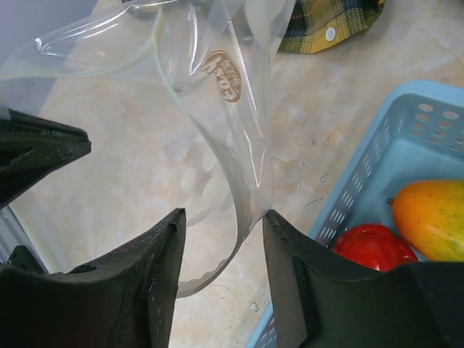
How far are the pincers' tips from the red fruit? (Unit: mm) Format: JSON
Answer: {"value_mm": 114}
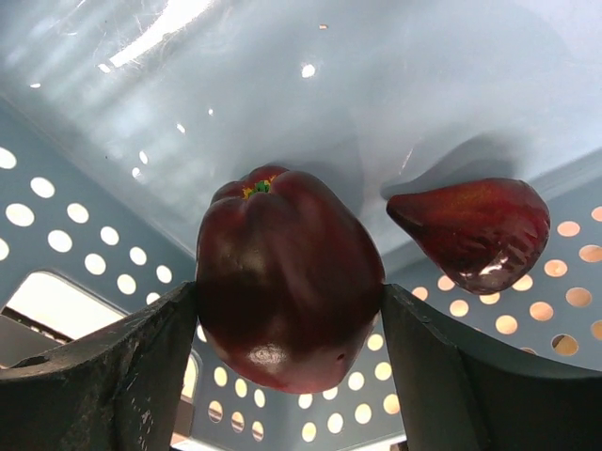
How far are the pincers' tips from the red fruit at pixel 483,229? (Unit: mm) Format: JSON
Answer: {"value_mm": 78}
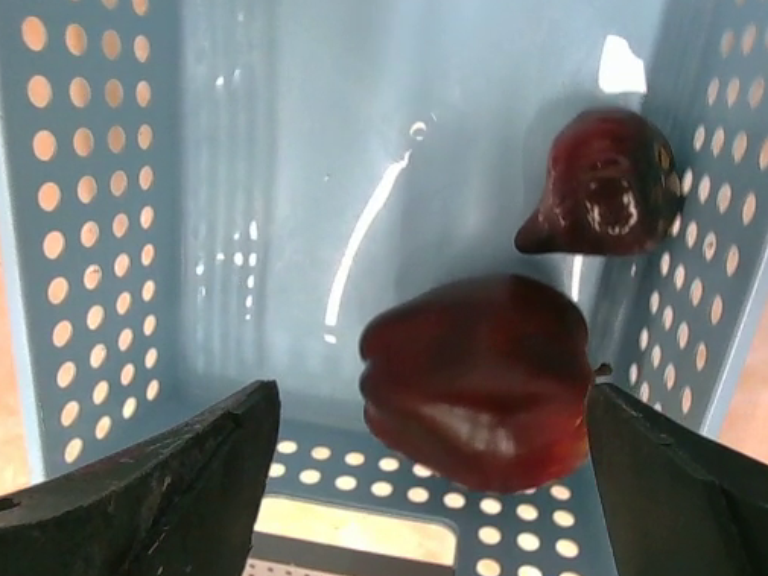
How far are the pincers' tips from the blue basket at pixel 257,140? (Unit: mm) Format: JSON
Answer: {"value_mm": 139}
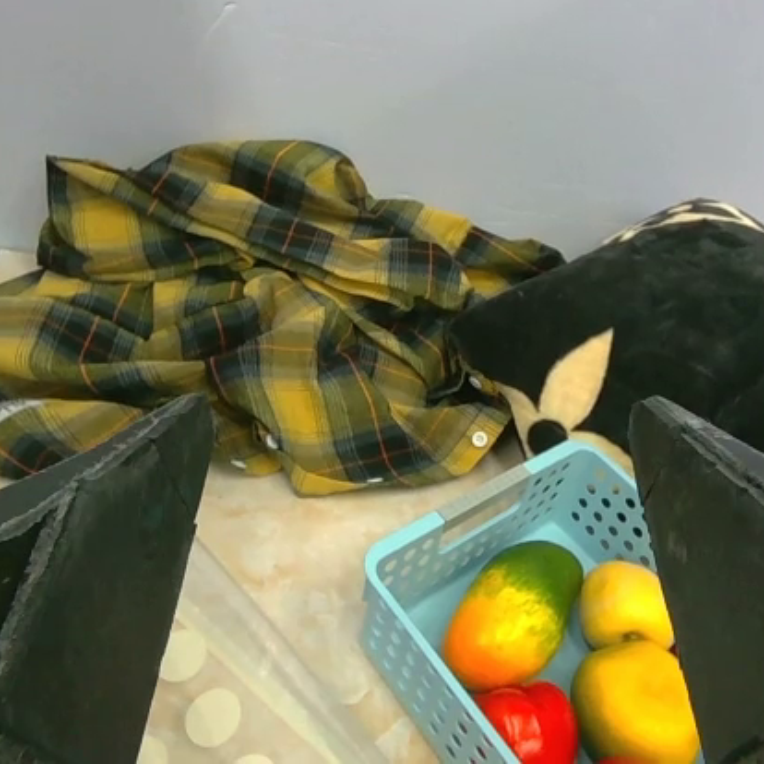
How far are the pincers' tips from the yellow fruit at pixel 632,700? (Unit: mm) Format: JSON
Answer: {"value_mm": 340}
